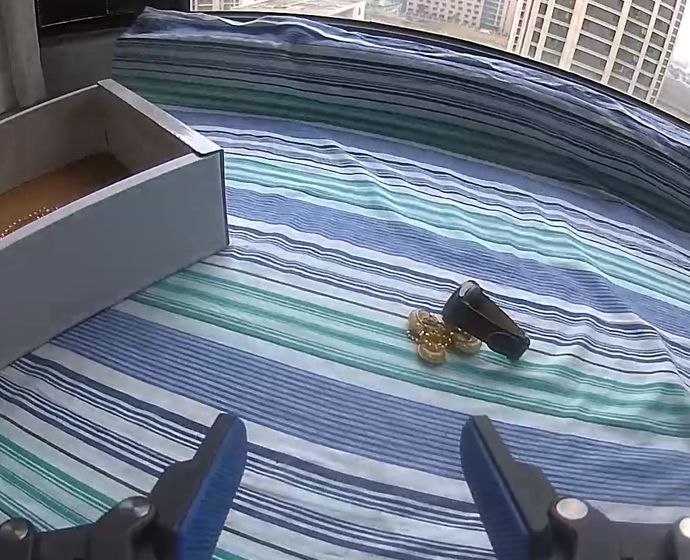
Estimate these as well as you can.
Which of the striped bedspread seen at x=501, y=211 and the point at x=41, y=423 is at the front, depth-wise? the point at x=41, y=423
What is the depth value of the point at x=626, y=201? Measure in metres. 0.564 metres
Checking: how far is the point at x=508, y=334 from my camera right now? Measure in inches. 12.5 inches
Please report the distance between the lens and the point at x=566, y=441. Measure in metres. 0.278 metres
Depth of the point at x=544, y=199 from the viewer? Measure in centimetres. 53.1 centimetres
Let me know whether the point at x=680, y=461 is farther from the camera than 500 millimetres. no
